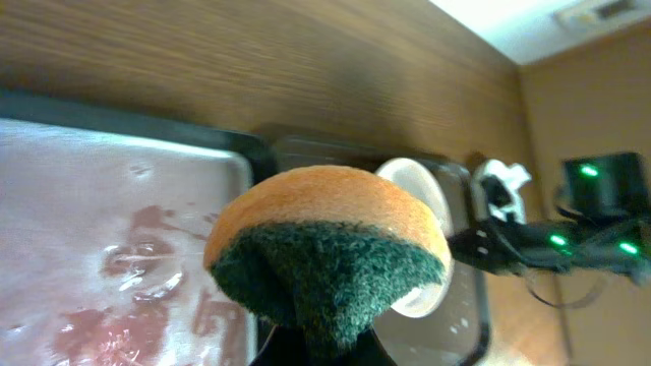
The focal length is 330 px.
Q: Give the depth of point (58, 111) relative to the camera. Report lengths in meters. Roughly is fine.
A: 0.18m
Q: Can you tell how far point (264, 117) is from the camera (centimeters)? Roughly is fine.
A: 31cm
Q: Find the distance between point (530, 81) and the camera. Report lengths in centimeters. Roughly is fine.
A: 94cm
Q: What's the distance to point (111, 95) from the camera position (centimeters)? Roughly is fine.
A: 22cm
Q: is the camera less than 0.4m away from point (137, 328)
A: yes
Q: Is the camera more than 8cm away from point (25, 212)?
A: yes
